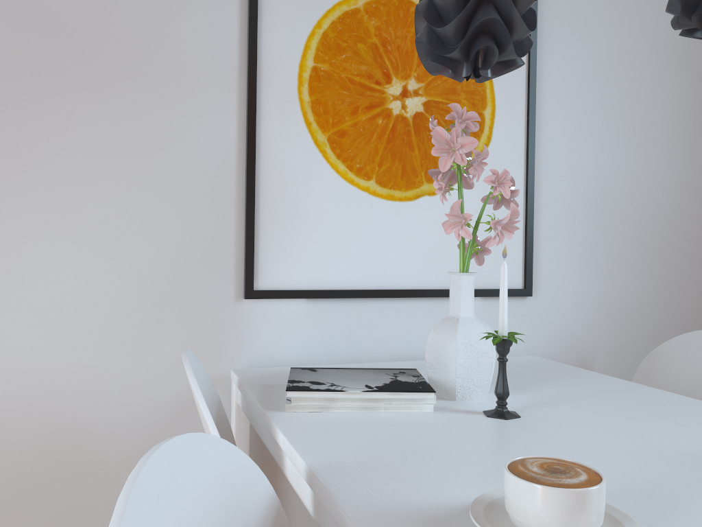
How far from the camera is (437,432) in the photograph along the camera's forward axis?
94 centimetres

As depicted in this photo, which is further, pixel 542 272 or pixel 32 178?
pixel 542 272

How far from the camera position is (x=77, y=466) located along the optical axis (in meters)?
1.34

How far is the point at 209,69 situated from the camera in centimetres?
142

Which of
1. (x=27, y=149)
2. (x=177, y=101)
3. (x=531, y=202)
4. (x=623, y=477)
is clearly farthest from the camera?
(x=531, y=202)

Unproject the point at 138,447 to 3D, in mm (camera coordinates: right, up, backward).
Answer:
(-443, -434, -1383)

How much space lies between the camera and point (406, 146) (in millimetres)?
1567

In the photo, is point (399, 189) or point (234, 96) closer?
point (234, 96)

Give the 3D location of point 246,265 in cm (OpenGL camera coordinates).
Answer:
(-20, -2, -144)

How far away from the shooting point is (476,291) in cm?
163

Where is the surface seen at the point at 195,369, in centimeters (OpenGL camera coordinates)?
(-25, -21, -111)

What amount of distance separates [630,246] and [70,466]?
1613 millimetres

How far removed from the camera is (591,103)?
1.76 metres

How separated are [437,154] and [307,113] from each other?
42cm

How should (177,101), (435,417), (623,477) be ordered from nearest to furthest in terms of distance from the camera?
(623,477), (435,417), (177,101)

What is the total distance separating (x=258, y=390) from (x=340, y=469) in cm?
46

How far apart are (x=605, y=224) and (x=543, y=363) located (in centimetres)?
50

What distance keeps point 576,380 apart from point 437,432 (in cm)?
56

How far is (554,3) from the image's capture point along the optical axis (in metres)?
1.71

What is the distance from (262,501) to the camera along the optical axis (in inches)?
28.1

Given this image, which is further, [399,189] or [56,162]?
[399,189]

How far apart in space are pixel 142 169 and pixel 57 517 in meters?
0.79

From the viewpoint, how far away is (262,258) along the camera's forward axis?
146 cm
